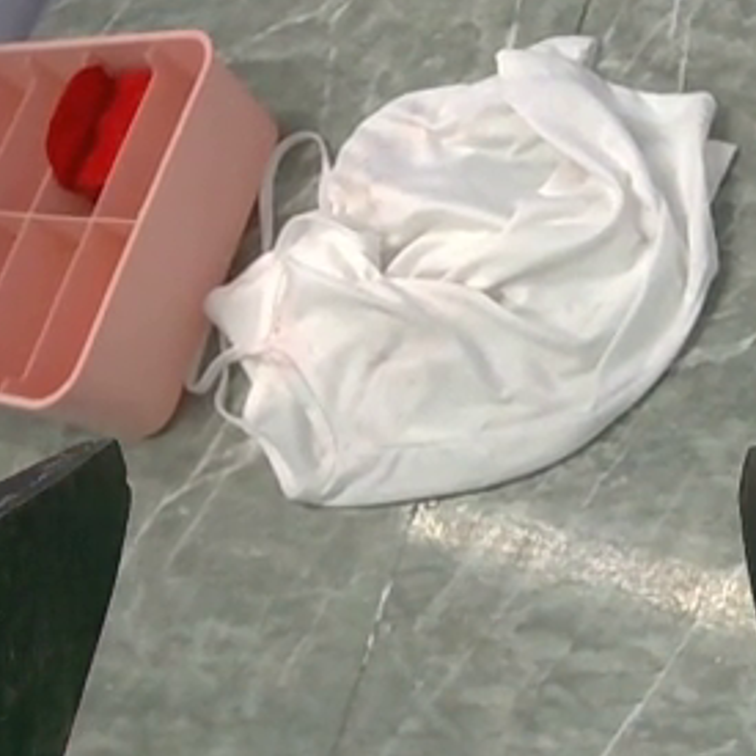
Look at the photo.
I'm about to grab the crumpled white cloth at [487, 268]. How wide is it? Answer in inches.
That'd be about 12.3 inches.
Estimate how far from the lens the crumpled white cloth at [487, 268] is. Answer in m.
Close to 0.534 meters.
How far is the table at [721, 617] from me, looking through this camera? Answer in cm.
Approximately 43.9 centimeters.
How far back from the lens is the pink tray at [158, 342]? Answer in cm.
60.0 centimeters.
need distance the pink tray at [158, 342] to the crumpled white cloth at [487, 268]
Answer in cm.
About 19.7 centimeters apart.
